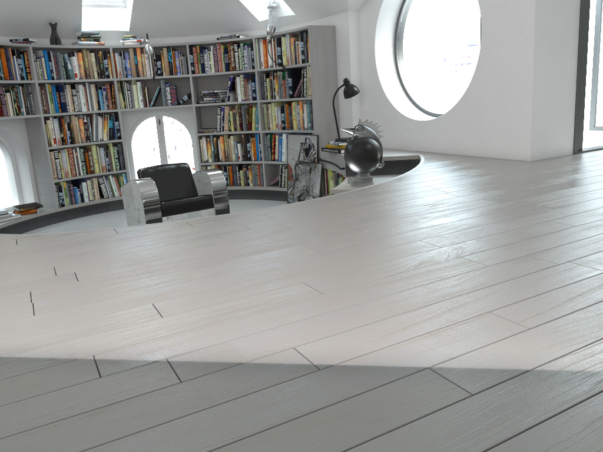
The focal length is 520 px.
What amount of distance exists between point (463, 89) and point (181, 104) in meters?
18.9

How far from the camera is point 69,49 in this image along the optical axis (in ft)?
20.7

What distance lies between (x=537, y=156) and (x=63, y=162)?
5196 mm

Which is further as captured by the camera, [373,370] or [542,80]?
[542,80]

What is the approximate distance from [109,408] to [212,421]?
0.24m

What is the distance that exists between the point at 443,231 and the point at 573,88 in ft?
8.86

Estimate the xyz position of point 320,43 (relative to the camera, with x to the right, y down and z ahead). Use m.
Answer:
(0.21, -1.87, 5.85)

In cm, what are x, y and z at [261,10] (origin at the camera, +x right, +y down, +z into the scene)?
(-50, -249, 651)

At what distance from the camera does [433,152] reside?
5.01m

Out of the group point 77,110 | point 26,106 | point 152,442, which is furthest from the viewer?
point 77,110

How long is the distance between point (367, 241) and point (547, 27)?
9.19ft

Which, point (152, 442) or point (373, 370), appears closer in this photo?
point (152, 442)

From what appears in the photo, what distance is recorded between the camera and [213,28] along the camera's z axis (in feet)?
22.3

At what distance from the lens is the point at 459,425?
959 mm

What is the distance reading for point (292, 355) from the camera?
4.14ft

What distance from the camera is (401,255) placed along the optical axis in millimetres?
1963

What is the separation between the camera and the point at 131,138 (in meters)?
7.18

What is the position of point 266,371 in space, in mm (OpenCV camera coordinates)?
(-80, 369, 1193)

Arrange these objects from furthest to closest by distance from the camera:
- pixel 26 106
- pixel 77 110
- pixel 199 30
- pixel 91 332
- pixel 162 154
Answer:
1. pixel 162 154
2. pixel 199 30
3. pixel 77 110
4. pixel 26 106
5. pixel 91 332

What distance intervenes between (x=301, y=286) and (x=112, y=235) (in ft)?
4.13

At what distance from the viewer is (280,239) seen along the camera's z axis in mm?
2296

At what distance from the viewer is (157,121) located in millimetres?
7216
